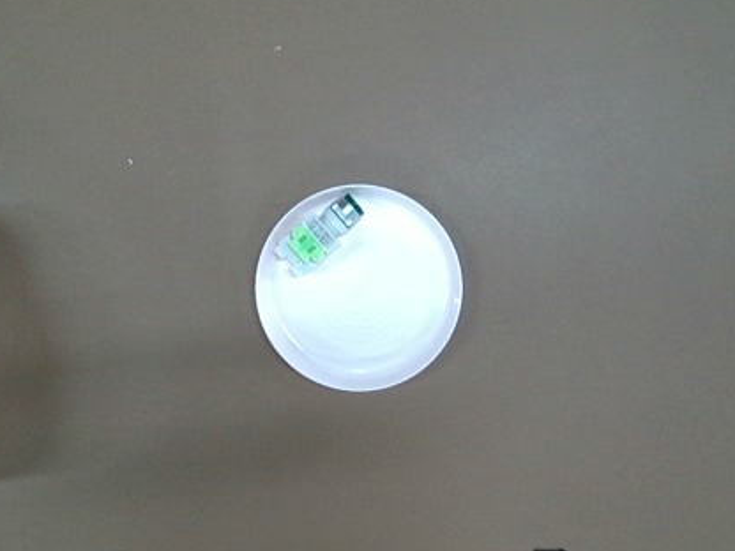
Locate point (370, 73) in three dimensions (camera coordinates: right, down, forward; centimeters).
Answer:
(0.3, -17.9, 61.7)

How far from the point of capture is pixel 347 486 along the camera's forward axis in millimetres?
637

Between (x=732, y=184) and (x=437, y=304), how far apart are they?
28.5cm

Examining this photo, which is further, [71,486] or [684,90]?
[71,486]

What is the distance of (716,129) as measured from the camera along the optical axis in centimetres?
60.8

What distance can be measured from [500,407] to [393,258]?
0.558 ft

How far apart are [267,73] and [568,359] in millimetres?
375

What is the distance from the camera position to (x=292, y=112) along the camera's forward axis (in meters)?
0.621

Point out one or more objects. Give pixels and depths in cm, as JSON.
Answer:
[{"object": "pink plate", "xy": [400, 338], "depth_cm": 62.4}]

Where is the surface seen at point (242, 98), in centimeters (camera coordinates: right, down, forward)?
(-11.1, -15.8, 62.2)

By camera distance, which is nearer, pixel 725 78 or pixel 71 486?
pixel 725 78

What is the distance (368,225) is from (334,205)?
4.1 cm

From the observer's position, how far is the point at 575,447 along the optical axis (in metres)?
0.627

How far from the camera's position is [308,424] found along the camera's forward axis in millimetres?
635

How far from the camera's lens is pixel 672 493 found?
0.625m

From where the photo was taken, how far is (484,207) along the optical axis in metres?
0.619

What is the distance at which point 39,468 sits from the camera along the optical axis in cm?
64.7
